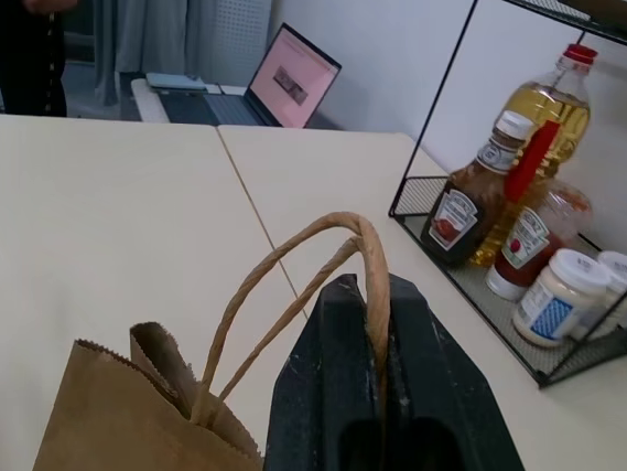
(1) I need the actual distance from the spot at <342, 352> to the spot at <483, 164>, not the on-screen one.
Solution: 48.8 cm
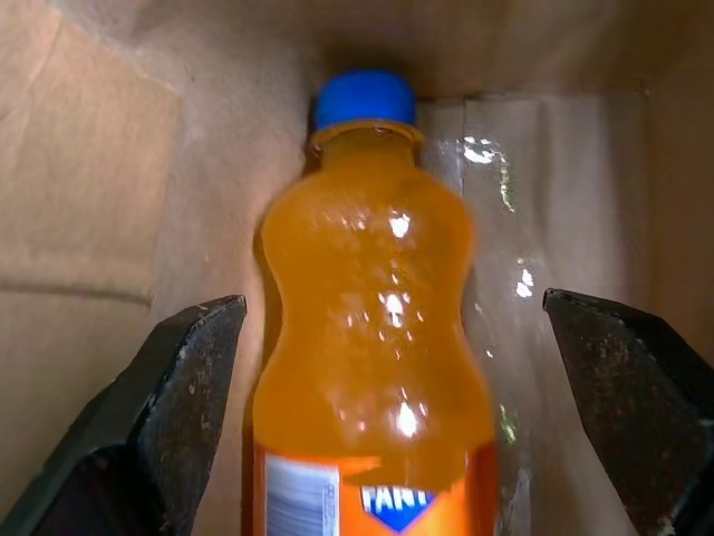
(2) I need the actual distance from the spot at <504, 264> to the orange bottle at <374, 336>, not the on-screen one.
Solution: 5.8 cm
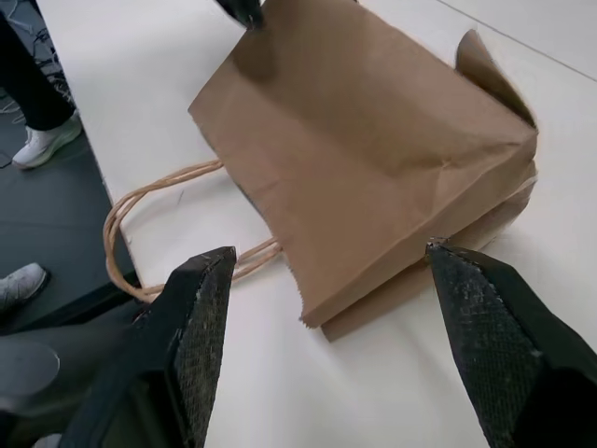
(3) I need the actual distance from the spot at <378, 415> to the spot at <358, 358>, not the on-screen one.
Solution: 2.6 cm
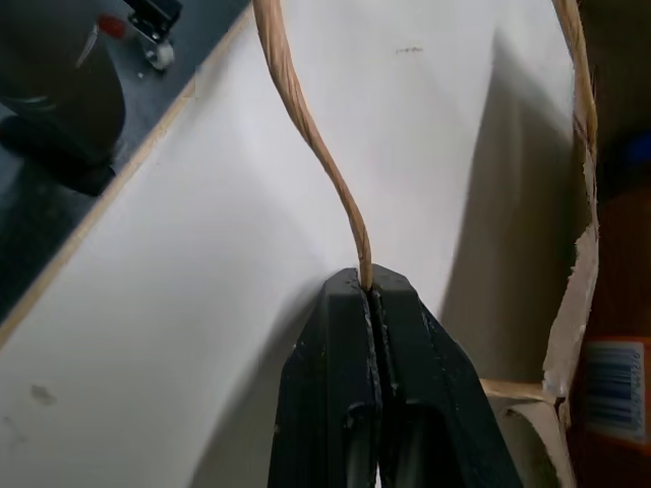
(4) I need the actual distance from the spot at <303, 228> to the spot at <41, 312>, not the on-screen one.
Solution: 5.5 cm
